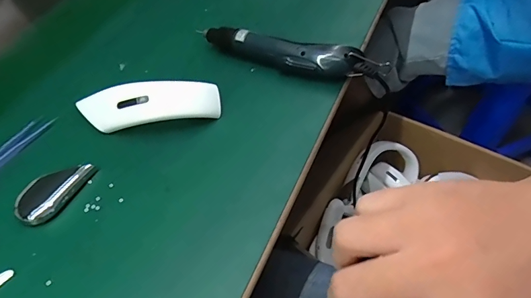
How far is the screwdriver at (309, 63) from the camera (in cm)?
47.3
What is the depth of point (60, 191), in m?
0.384
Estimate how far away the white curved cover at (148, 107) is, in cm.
43.0
